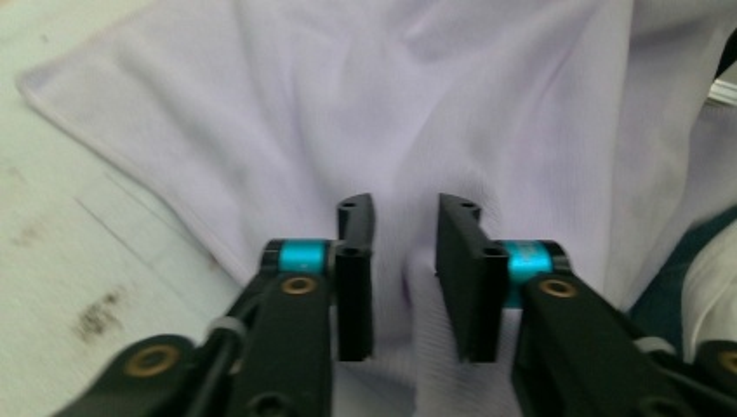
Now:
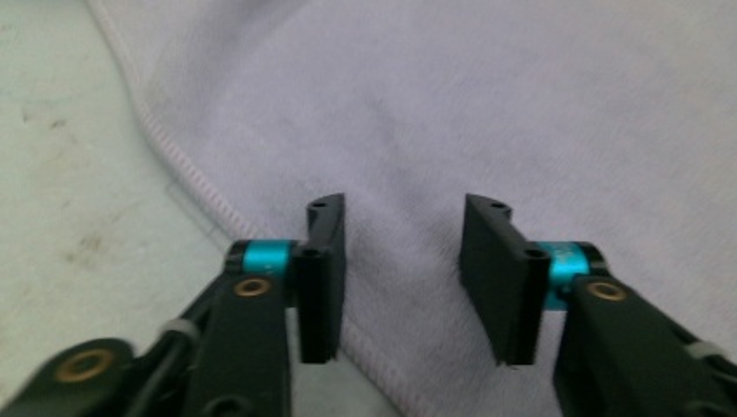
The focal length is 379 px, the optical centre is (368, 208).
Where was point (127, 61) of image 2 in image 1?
[59, 130]
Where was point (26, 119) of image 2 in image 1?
out of view
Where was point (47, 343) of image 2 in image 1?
out of view
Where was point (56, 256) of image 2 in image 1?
[7, 242]
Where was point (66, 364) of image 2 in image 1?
on the gripper
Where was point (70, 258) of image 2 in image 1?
[16, 242]
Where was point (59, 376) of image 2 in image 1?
on the gripper
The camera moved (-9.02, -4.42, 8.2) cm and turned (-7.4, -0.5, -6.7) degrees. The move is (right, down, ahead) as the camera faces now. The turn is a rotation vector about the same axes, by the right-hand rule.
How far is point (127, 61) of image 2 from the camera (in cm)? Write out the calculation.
Same point in image 1: (59, 130)
Lens distortion: small
Corrected for the turn = (59, 130) rotated by (7.4, 0.5, 6.7) degrees = (66, 41)
Disparity in x = 66 - 127 = -61 px
Pixels from centre = 66 - 368 = -302 px
Depth = (focal length · move right - pixels from centre · move ahead) / disparity = (379 · (-9.02) - (-302) · 8.2) / (-61) = (-3418.58 - (-2476.4)) / (-61) = -942.18 / (-61) = 15.4 cm
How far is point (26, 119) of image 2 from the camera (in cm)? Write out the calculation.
Same point in image 1: out of view, so can't triangulate
Depth by eye ≈ 13.9 cm
